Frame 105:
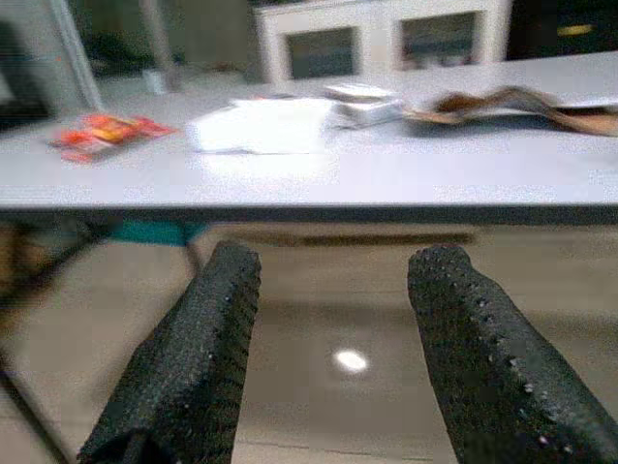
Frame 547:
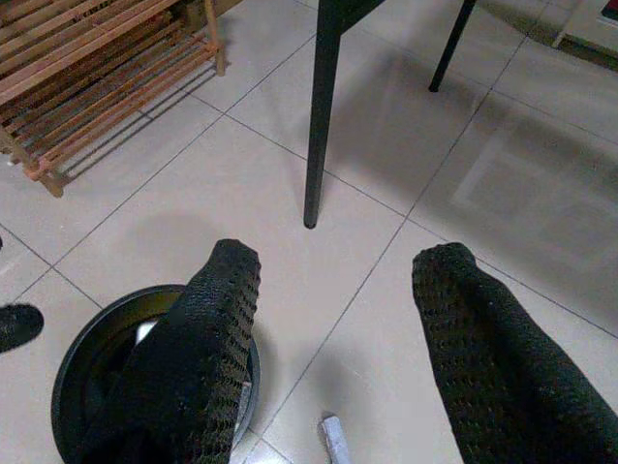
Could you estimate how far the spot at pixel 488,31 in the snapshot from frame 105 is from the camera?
43.0 in.

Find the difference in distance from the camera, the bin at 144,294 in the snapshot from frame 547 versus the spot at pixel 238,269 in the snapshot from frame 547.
18.1 in.

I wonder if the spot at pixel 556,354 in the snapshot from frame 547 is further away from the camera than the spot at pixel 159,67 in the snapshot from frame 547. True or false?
False.

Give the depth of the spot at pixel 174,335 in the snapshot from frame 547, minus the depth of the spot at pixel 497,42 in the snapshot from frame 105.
-40.9 in.

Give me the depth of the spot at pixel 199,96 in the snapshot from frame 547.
39.2 in.

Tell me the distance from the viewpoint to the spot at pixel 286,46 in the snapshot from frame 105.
47.7 in.

